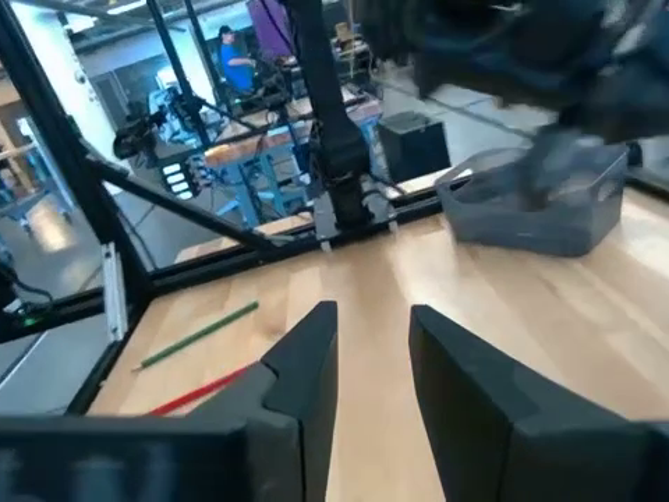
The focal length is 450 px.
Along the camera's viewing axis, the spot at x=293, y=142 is 73.5 in out.
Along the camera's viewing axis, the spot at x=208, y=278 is 28.1 in out.
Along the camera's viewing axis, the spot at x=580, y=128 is 11.1 in out.
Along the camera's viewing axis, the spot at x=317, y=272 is 25.1 in out.
